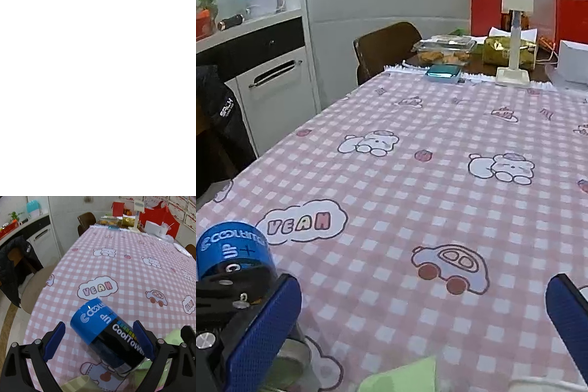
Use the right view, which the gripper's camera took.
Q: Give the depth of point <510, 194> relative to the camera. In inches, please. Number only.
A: 11.8
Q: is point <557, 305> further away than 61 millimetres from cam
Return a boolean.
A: true
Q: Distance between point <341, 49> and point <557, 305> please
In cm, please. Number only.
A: 140.3
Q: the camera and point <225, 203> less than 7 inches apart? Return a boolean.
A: false
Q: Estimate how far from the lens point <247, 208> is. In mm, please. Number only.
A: 320
